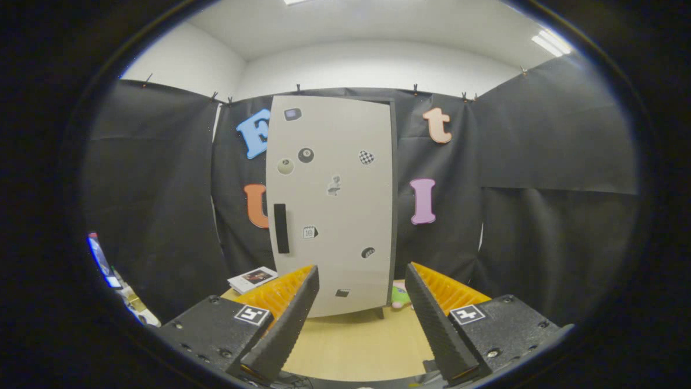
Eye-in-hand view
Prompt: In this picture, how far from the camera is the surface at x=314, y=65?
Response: 48.5 inches

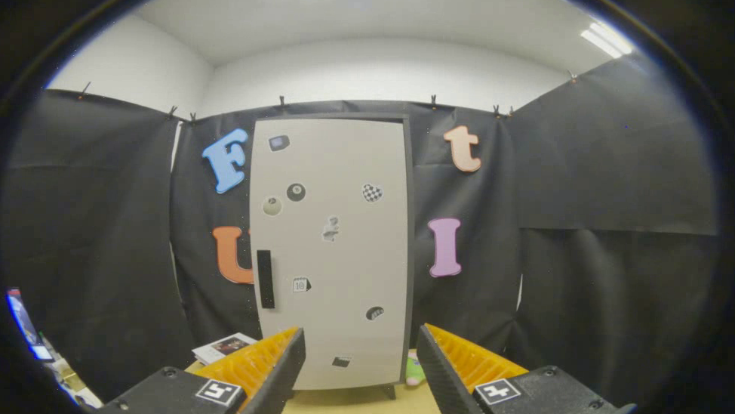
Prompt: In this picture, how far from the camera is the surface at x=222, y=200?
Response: 43.9 inches

